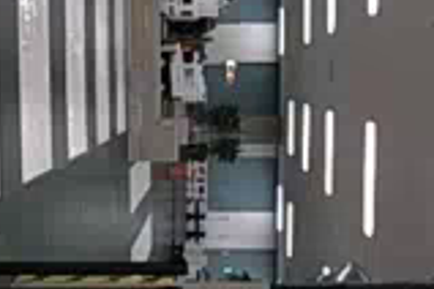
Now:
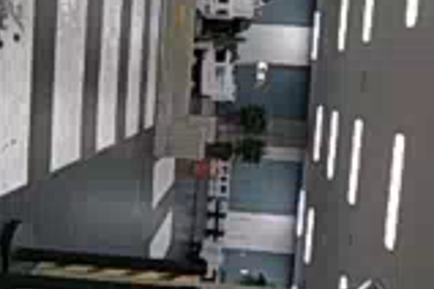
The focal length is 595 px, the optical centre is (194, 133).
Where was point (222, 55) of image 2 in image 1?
[190, 57]
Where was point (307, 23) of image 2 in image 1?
[272, 19]
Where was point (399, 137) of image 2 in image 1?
[370, 124]
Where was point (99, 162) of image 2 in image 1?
[73, 170]
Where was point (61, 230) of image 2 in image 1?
[38, 241]
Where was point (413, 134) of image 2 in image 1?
[383, 121]
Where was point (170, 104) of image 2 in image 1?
[141, 109]
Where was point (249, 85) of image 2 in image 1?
[219, 85]
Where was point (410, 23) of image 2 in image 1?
[372, 11]
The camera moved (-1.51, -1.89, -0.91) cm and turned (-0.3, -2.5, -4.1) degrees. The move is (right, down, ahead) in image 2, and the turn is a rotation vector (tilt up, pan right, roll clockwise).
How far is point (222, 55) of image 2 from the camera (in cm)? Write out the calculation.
Match in image 1: (190, 57)
Lens distortion: small
Without the rotation = (190, 57) rotated by (0.3, 2.5, 4.1) degrees = (222, 55)
Disparity in x = 222 - 222 = 0 px, too small to triangulate
Depth ≈ 954.6 cm
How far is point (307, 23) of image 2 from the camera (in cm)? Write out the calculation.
Match in image 1: (272, 19)
Lens distortion: small
Without the rotation = (272, 19) rotated by (0.3, 2.5, 4.1) degrees = (307, 22)
Disparity in y = 22 - 23 = -1 px, too small to triangulate
Depth ≈ 1140.6 cm
